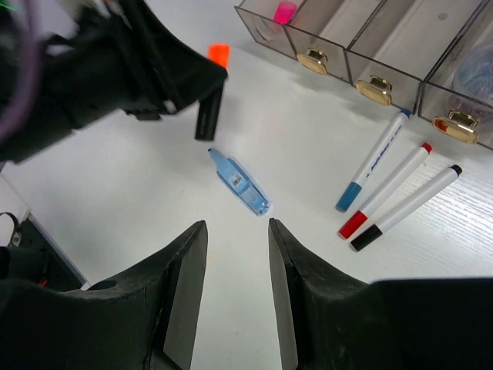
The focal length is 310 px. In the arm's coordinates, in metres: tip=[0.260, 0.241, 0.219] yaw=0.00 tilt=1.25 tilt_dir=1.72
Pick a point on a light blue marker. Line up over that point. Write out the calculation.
Light blue marker: at (240, 183)
Where the gripper would land: (321, 262)
Offset right in the picture ≈ -0.084 m
Offset up in the picture ≈ 0.095 m
Picture right, in the arm's axes = (cos(yaw), sin(yaw)) = (cos(0.00), sin(0.00)) = (1.000, 0.000)
Picture up, in the arm's axes = (-sin(yaw), cos(yaw)) = (0.000, 1.000)
Move = offset right × picture right + offset up × picture up = -0.084 × (1.000, 0.000) + 0.095 × (0.000, 1.000) = (-0.084, 0.095) m
Target = tip + move = (0.260, 0.241) + (-0.084, 0.095) = (0.176, 0.336) m
Distance to move = √((-0.084)² + 0.095²) = 0.127 m
Already lined up (within 0.02 m)? 0.127 ≥ 0.02, so no
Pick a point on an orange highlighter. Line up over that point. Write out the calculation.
Orange highlighter: at (212, 101)
Where the gripper would land: (321, 262)
Offset right in the picture ≈ -0.070 m
Offset up in the picture ≈ 0.149 m
Picture right, in the arm's axes = (cos(yaw), sin(yaw)) = (cos(0.00), sin(0.00)) = (1.000, 0.000)
Picture up, in the arm's axes = (-sin(yaw), cos(yaw)) = (0.000, 1.000)
Move = offset right × picture right + offset up × picture up = -0.070 × (1.000, 0.000) + 0.149 × (0.000, 1.000) = (-0.070, 0.149) m
Target = tip + move = (0.260, 0.241) + (-0.070, 0.149) = (0.190, 0.390) m
Distance to move = √((-0.070)² + 0.149²) = 0.165 m
Already lined up (within 0.02 m)? 0.165 ≥ 0.02, so no
